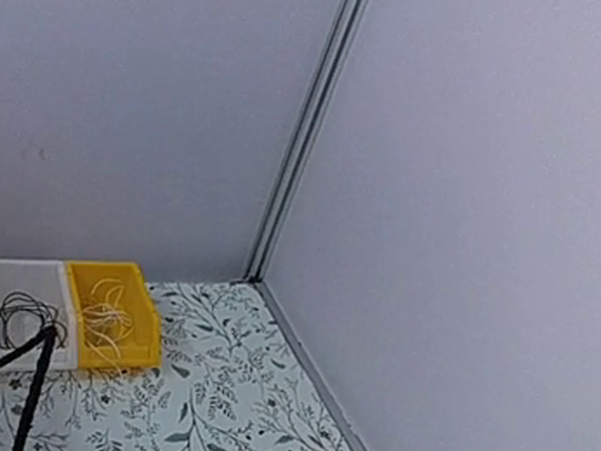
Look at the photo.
Estimate how far the surface at (483, 266) lies from the surface at (521, 45) in the physical scene. (Unit: inches) Answer in JSON.
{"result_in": 10.6}
Need the closer of the surface at (70, 379) and the surface at (311, 408) to the camera. Answer in JSON.
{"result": "surface at (70, 379)"}
Find the distance between the surface at (521, 45) and the camera. (Unit: inches) Answer in JSON.
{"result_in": 25.6}
How far from the camera would you say the surface at (483, 266) is? (Unit: inches) Answer in JSON.
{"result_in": 27.1}
